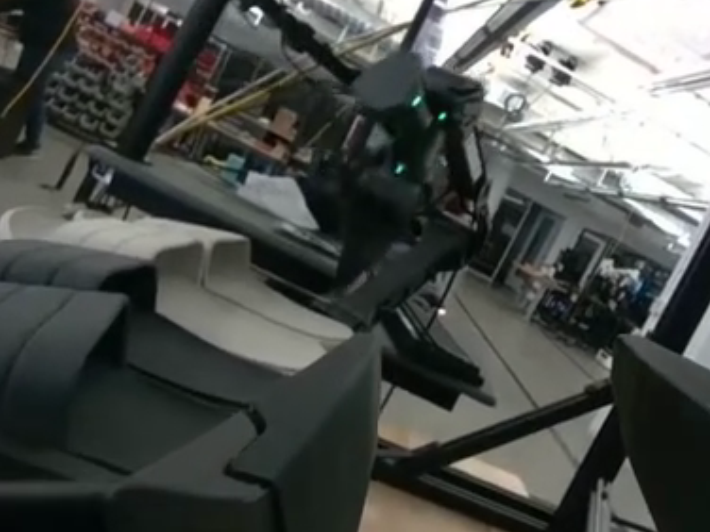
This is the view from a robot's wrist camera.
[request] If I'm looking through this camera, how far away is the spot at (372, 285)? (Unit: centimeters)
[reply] Its depth is about 74.2 centimeters.
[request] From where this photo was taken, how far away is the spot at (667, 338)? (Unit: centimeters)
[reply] That's 62.7 centimeters.
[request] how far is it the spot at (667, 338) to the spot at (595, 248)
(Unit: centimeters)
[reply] The distance is about 436.9 centimeters.
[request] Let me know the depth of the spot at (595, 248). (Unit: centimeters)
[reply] Roughly 469.1 centimeters from the viewpoint.
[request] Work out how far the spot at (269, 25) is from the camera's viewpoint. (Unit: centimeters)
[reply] About 103.9 centimeters.
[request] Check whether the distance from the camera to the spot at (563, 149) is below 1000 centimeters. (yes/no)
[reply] Yes.
